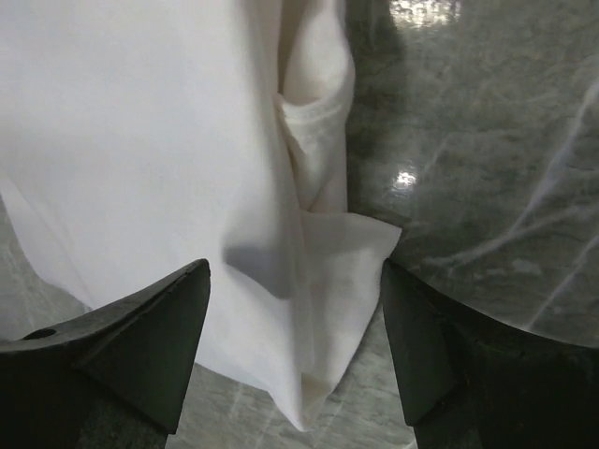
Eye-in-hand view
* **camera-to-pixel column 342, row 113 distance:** 10.4 centimeters
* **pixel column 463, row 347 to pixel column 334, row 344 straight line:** 11.2 centimeters
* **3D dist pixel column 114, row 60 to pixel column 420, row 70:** 11.2 centimeters
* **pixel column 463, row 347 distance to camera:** 6.9 centimeters
